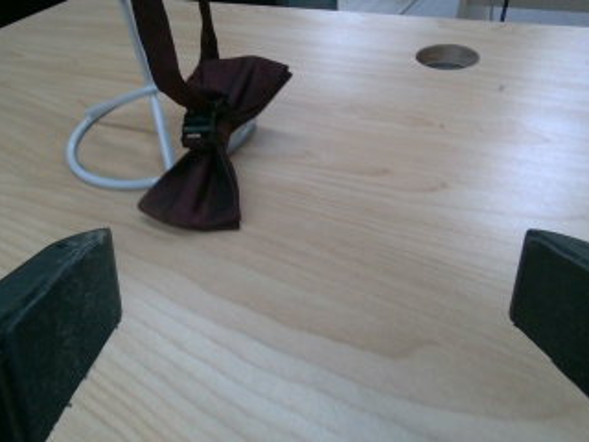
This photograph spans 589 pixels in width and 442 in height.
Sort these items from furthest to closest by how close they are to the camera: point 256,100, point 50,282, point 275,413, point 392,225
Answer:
point 256,100 → point 392,225 → point 275,413 → point 50,282

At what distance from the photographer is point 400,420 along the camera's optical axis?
0.138 metres

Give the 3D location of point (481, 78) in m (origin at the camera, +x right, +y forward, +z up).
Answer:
(0.137, 0.297, 0.105)

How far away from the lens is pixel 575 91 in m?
0.272

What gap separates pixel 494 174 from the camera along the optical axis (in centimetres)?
22.1

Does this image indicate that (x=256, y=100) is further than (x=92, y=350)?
Yes

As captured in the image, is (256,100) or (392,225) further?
(256,100)

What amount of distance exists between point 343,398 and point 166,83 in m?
0.157

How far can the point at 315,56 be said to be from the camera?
1.154 feet

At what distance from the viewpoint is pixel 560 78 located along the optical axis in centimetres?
28.6

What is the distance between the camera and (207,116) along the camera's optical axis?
21.5cm

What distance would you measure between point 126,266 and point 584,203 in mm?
230

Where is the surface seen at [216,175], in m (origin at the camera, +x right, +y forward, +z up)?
(-0.043, 0.219, 0.025)

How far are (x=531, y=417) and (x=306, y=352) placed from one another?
0.079 m

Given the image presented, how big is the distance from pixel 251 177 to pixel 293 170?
0.084ft

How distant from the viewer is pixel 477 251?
18.5 centimetres

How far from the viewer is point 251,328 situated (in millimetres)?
167
